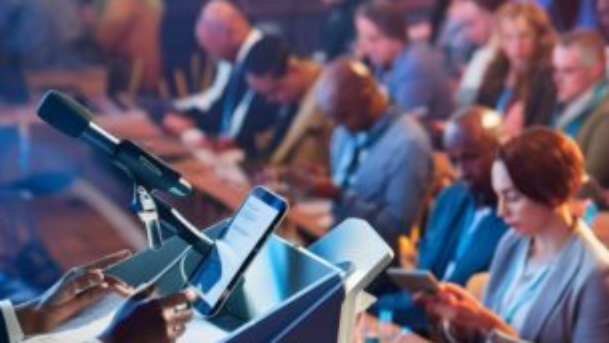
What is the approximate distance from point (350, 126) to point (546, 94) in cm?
242

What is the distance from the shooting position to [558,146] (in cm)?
449

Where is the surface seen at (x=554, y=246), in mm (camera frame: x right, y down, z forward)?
(721, 216, 4483)

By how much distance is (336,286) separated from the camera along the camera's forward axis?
211 cm

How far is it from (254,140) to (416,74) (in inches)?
58.2

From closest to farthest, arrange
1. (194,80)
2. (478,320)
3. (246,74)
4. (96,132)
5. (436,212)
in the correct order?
(96,132), (478,320), (436,212), (246,74), (194,80)

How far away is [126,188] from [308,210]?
9.12 feet

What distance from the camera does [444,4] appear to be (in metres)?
11.7

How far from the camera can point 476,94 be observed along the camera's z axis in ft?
31.5

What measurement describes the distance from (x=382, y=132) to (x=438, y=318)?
65.3 inches

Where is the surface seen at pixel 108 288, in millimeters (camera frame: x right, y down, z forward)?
(-319, 190, 2521)

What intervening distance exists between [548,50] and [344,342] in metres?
6.84

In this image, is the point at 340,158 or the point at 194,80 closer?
the point at 340,158

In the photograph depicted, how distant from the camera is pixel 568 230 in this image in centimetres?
448

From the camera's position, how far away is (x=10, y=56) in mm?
10010

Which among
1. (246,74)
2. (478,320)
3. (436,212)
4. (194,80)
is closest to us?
(478,320)

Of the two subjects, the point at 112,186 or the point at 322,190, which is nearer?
the point at 322,190

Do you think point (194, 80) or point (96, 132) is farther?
point (194, 80)

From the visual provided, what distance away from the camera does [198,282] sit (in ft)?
7.71

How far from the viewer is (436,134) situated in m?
8.99

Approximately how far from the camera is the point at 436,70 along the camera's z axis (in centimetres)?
940

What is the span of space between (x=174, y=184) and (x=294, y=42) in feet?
29.4

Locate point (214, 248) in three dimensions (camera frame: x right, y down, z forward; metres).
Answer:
(-0.14, 0.12, 2.35)
